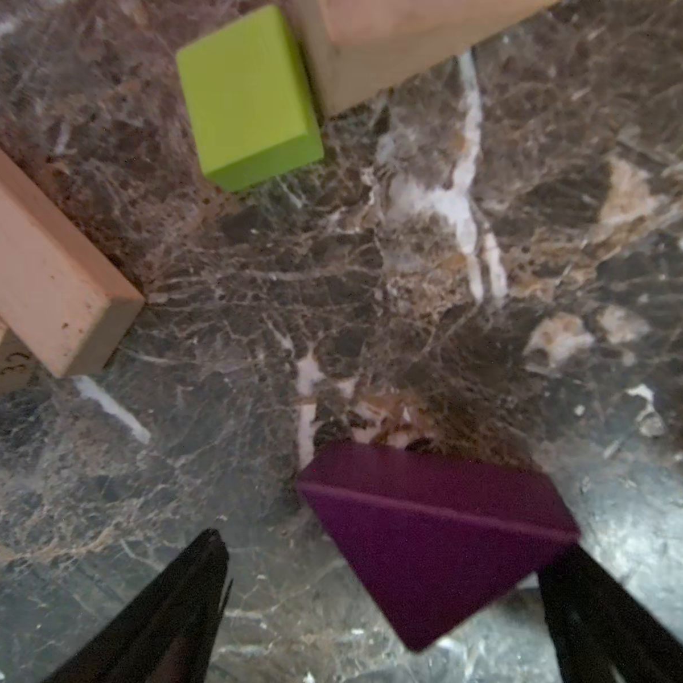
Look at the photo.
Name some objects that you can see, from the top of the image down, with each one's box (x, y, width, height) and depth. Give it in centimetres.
- natural wooden block: [296, 0, 258, 117], 8.3 cm
- green cube: [176, 6, 147, 185], 9.2 cm
- purple triangular block: [297, 442, 282, 209], 7.6 cm

